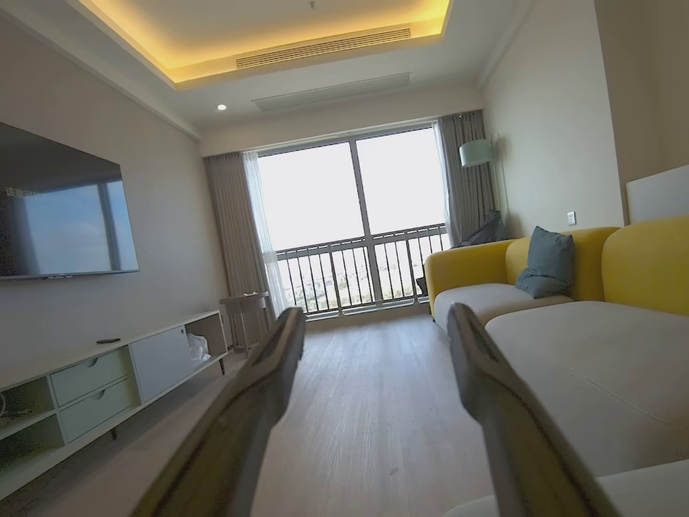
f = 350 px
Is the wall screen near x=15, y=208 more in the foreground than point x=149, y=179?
Yes.
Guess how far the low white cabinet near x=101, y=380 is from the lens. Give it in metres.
1.64 meters.
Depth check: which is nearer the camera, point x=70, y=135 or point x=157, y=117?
Point x=70, y=135.
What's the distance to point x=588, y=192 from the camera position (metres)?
1.94 meters.
